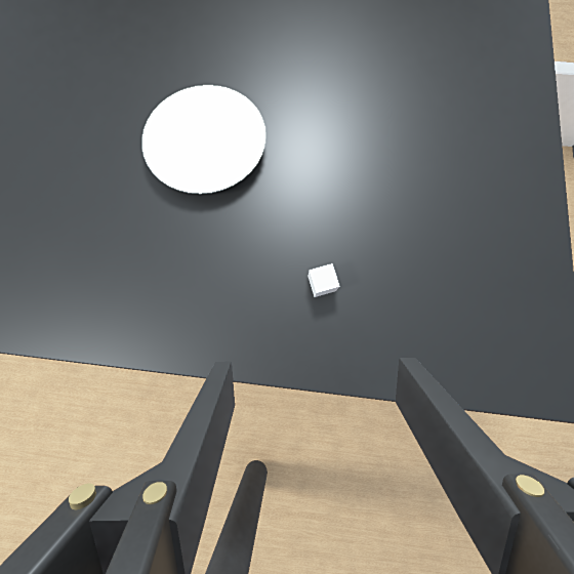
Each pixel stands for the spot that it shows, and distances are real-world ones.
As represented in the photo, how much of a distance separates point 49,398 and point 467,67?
171.5cm

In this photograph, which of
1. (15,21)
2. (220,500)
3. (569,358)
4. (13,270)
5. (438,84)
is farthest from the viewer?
(220,500)

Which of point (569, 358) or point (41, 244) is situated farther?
point (41, 244)

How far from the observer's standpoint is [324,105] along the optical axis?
0.49 meters

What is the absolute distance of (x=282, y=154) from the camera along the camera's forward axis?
47.6 cm

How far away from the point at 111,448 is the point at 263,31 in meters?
1.46

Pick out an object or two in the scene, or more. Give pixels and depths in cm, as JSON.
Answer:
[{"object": "cube", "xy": [323, 280], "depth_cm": 39.8}, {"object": "plate", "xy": [203, 138], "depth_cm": 47.9}]

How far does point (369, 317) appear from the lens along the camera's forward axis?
41.9 cm

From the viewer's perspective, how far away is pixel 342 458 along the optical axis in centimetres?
117.6

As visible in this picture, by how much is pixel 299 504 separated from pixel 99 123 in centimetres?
134.0

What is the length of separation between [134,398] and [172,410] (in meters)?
0.17

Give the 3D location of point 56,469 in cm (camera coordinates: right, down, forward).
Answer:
(-91.7, 72.9, 117.9)

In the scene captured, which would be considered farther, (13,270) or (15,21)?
(15,21)

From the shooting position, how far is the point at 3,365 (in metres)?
1.27

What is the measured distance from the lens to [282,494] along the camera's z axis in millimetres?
1151

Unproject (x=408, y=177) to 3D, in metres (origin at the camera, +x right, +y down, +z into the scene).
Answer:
(0.191, -0.172, 0.465)

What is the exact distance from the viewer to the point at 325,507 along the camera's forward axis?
1140 mm

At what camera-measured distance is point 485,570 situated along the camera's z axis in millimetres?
1091
